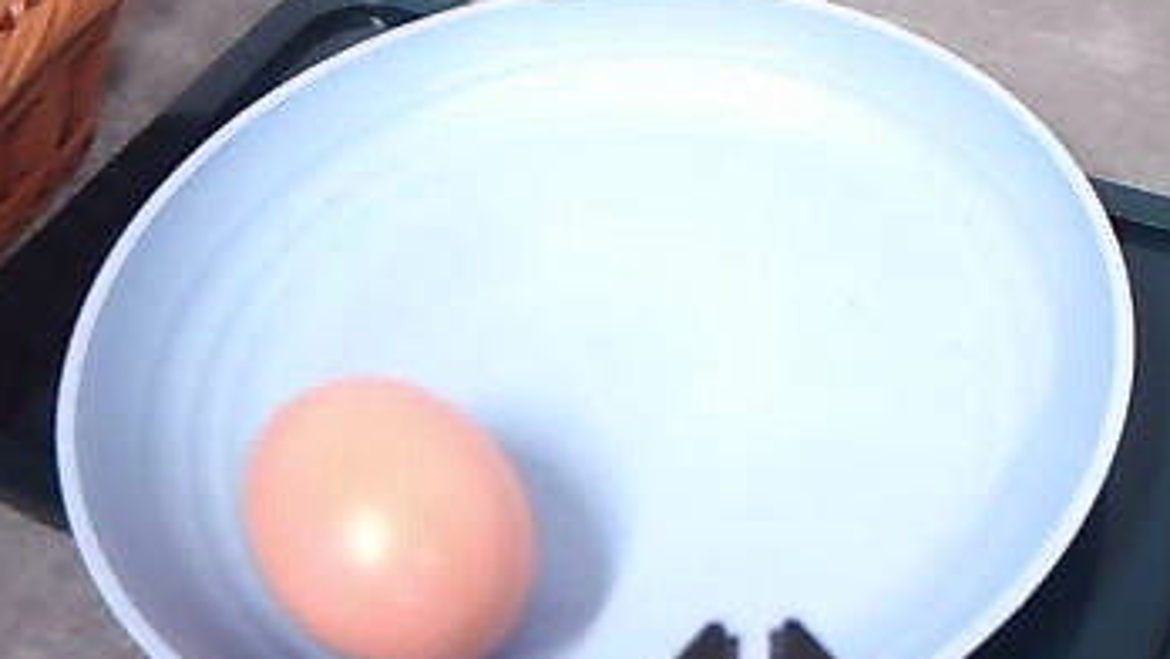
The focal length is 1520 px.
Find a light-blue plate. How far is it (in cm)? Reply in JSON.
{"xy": [774, 290], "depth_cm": 31.6}
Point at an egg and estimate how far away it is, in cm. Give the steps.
Location: (388, 516)
Edges: (247, 524), (532, 524)
Size in the image = 532 − 247 = 285 px
Real size ≈ 4.6 cm
Distance from the camera = focal length × real size / size in the image = 1520 × 4.6 / 285 = 24.5 cm
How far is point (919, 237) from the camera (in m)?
0.32
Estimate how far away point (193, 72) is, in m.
0.39
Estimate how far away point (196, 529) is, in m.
0.28
